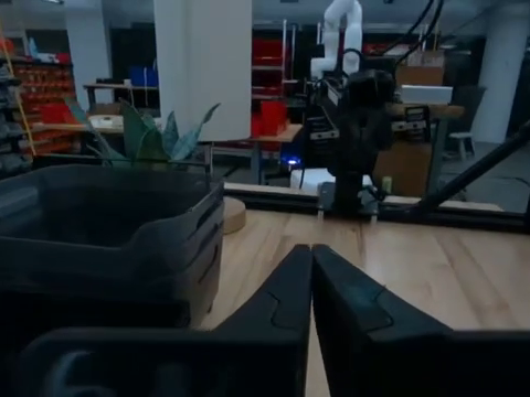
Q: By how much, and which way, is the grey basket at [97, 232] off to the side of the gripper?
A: left: 24.4cm
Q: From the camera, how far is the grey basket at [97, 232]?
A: 44.5cm
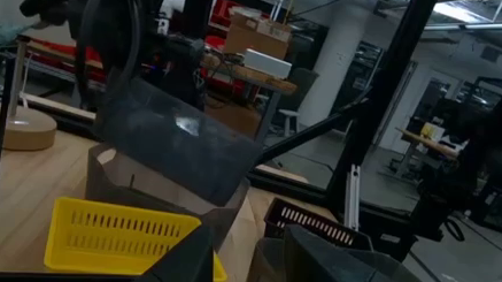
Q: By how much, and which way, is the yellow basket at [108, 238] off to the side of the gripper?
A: left: 13.0cm
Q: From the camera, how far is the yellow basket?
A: 39.8cm
